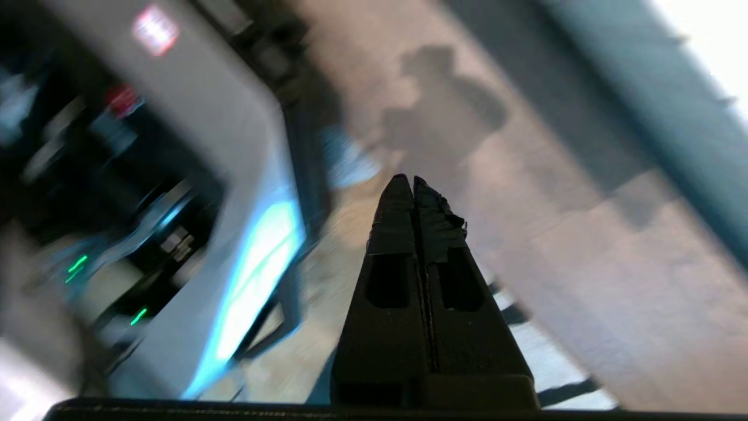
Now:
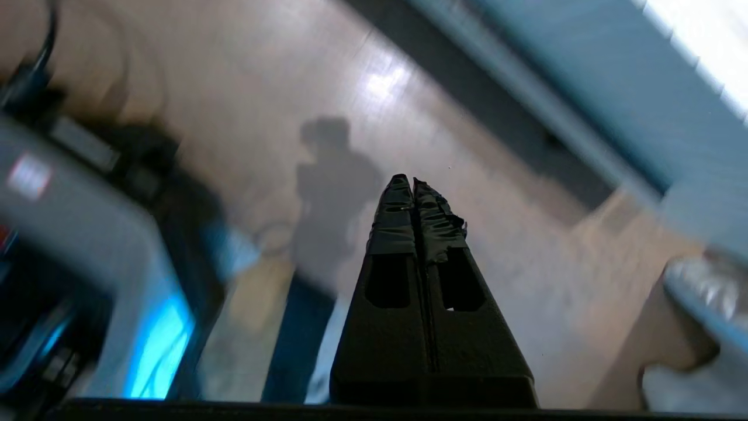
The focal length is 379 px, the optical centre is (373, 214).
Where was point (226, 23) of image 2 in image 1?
out of view
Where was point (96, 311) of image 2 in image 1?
[209, 198]
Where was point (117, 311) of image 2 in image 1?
[229, 203]
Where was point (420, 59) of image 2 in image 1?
out of view
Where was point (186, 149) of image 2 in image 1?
[316, 36]
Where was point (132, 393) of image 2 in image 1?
[233, 289]
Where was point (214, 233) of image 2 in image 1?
[332, 138]
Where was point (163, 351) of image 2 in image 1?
[270, 255]
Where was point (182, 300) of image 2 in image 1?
[295, 205]
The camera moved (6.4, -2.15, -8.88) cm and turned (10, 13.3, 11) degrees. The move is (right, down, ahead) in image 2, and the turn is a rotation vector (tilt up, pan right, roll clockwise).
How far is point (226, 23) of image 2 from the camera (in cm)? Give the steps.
In image 1: out of view, so can't triangulate
Depth by eye ≈ 58.2 cm
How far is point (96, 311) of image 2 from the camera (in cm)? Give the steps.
In image 1: (209, 198)
Lens distortion: small
With the camera's turn undone = (209, 198) rotated by (-10, -13.3, -11) degrees = (94, 313)
Disparity in x = 94 - 96 = -2 px, too small to triangulate
Depth by eye ≈ 41.2 cm
